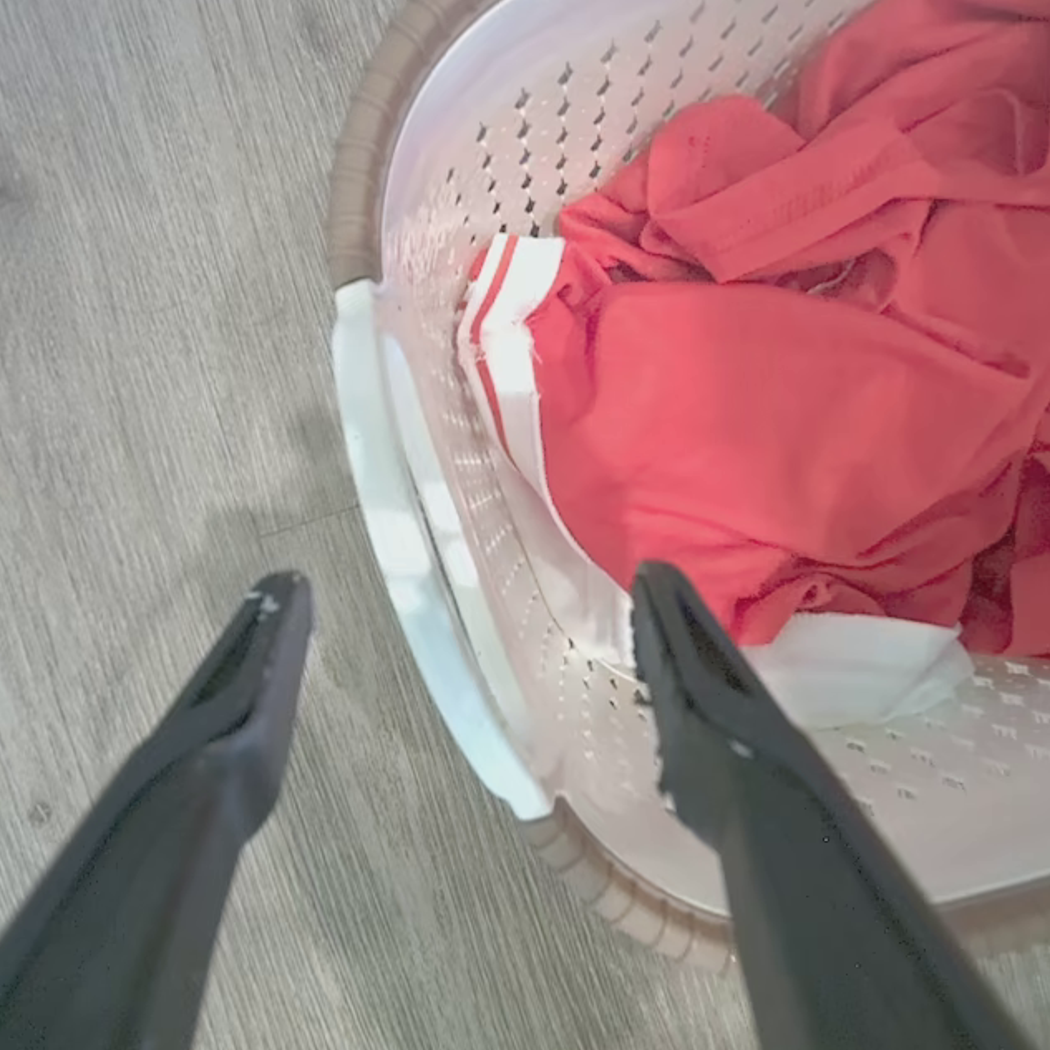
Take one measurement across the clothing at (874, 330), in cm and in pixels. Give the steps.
Actual span ≈ 18.5 cm
Endpoints: (852, 21), (895, 617)
Apparent span = √((895 − 852)² + (617 − 21)²) = 598 px
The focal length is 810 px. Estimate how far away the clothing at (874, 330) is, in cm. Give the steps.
Depth = focal length × actual span ÷ apparent span = 810 × 18.5 ÷ 598 = 25.1 cm
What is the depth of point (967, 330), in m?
0.24
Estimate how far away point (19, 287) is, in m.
0.33
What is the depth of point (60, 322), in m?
0.33
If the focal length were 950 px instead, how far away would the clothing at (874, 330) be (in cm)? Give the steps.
Depth = focal length × actual span ÷ apparent span = 950 × 18.5 ÷ 598 = 29.4 cm
